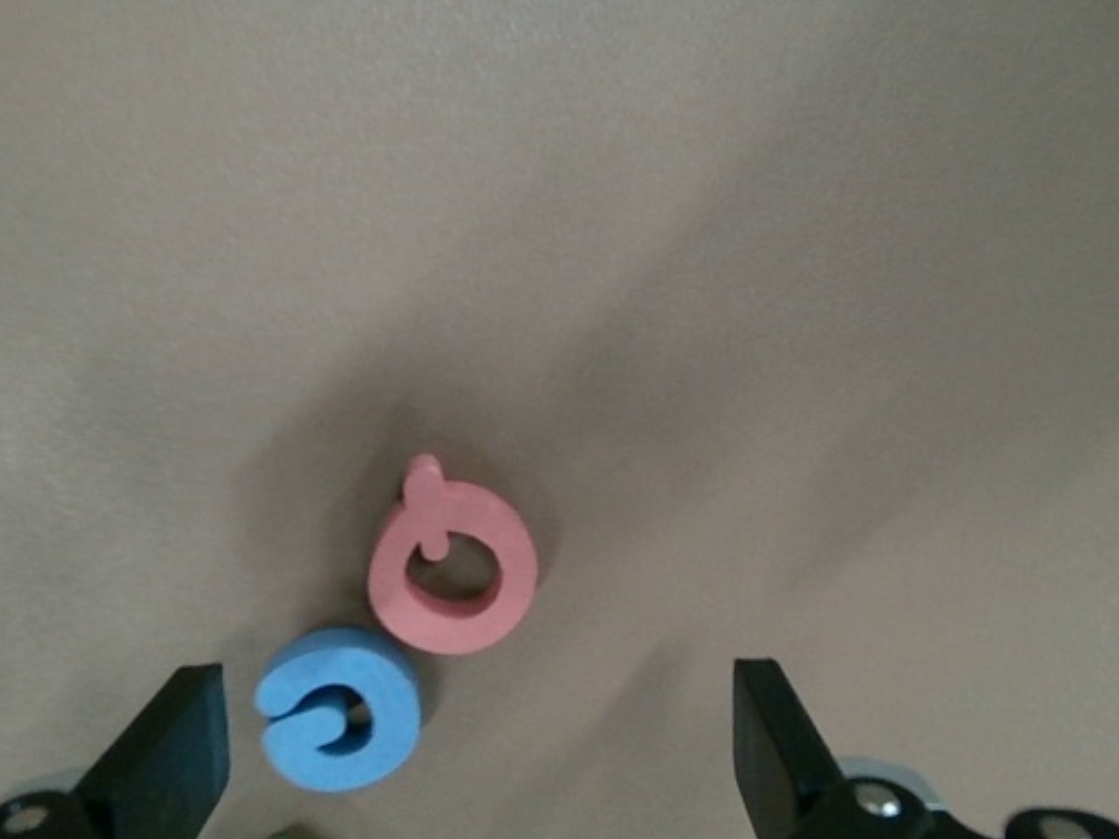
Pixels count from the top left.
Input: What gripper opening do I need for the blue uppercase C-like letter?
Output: ~29 mm
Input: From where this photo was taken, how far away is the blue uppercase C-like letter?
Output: ~169 mm
